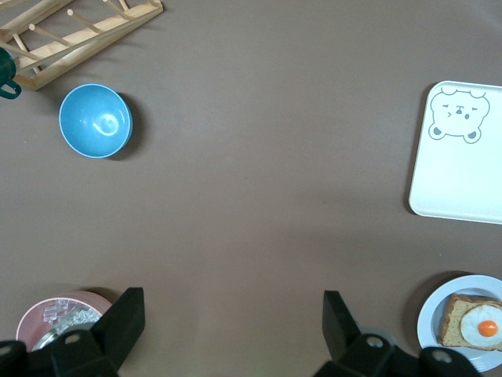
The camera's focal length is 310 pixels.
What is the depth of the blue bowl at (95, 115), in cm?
60.7
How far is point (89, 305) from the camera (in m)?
0.574
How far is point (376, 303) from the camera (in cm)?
65.4
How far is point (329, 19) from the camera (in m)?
0.576
